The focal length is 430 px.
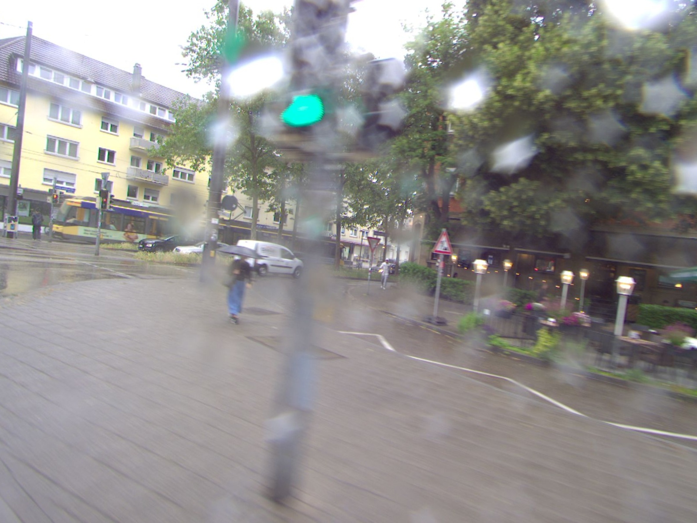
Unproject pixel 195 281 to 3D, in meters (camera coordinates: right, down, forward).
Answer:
(-5.66, 0.74, 16.27)

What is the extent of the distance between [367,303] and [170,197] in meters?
34.8

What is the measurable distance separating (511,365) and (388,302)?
1012 centimetres

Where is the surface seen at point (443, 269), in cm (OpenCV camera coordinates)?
(437, 36, 1940)

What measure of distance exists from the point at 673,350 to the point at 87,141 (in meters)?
45.6

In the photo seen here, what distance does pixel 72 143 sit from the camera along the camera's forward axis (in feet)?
130

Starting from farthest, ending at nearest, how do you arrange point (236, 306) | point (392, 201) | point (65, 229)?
point (65, 229), point (392, 201), point (236, 306)

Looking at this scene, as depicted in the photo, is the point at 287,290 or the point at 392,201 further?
the point at 392,201

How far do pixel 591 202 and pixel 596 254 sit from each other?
565cm

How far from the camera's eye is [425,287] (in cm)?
2010

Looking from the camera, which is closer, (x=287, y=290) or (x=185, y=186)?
(x=287, y=290)

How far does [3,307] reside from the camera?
7.33 meters

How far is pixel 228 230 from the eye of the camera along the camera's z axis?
39.6 metres

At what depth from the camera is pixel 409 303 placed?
19.1m

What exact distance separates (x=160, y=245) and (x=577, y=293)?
970 inches

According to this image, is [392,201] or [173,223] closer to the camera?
[392,201]

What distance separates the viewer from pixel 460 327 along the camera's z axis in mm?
12479

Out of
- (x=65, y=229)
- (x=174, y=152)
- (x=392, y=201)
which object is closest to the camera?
(x=392, y=201)

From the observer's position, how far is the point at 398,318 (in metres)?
14.9

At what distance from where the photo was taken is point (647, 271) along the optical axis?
1982 centimetres

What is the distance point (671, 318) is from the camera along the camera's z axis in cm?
1366

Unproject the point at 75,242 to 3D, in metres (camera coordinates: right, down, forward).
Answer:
(-18.81, -1.22, 30.71)

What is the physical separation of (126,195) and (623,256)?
42180 mm
